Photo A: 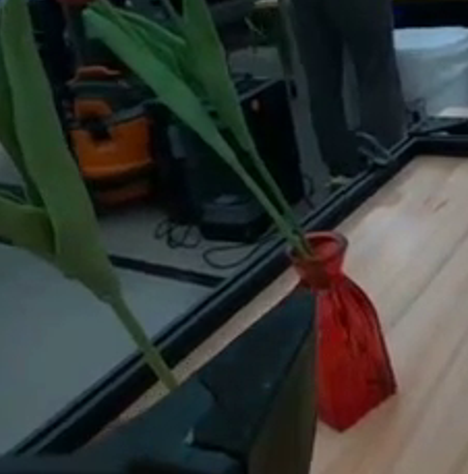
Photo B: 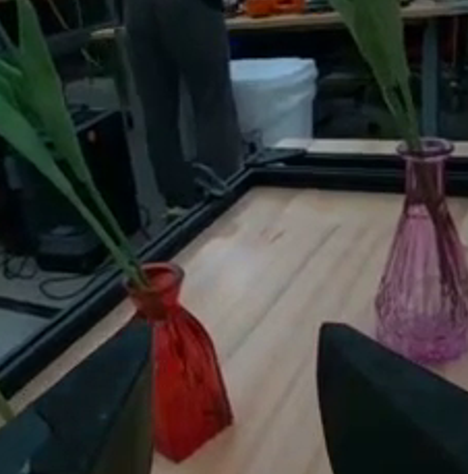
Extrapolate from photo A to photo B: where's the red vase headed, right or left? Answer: left
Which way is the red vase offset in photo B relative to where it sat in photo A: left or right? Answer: left
